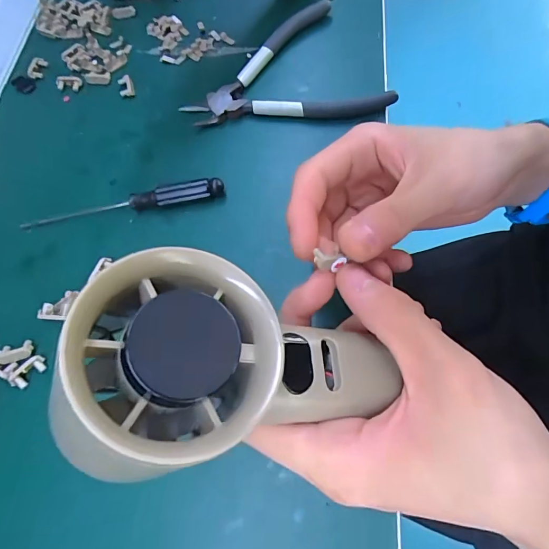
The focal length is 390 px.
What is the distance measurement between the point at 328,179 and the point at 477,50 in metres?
1.777

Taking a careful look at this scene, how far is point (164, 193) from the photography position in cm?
25.8

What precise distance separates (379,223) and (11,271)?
232mm

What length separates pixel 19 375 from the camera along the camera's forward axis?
243 millimetres

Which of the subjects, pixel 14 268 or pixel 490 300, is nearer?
pixel 14 268

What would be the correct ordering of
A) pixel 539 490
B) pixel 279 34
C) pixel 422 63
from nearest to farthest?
pixel 539 490 < pixel 279 34 < pixel 422 63

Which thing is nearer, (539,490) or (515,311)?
(539,490)

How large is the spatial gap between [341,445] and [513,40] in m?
2.025

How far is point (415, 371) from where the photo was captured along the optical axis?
0.472ft

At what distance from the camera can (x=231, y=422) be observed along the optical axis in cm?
11.2

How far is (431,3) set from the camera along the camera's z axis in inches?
50.07

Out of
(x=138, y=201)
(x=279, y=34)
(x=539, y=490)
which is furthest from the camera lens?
(x=279, y=34)

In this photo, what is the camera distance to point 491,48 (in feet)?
4.862

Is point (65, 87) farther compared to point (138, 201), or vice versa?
point (65, 87)

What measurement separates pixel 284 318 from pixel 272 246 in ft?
0.309

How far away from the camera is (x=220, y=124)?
0.282m

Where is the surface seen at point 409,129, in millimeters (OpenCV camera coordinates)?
(70, -74, 185)

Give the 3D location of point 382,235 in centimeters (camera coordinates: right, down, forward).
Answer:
(4.8, -1.8, 16.4)

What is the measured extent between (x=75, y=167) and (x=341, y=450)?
0.860 feet

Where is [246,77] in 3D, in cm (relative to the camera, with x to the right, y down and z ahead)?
(-2.0, -15.0, 28.3)

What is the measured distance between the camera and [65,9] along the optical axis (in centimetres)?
33.1

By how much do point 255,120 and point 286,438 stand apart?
0.222 m

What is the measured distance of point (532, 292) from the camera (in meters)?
0.302
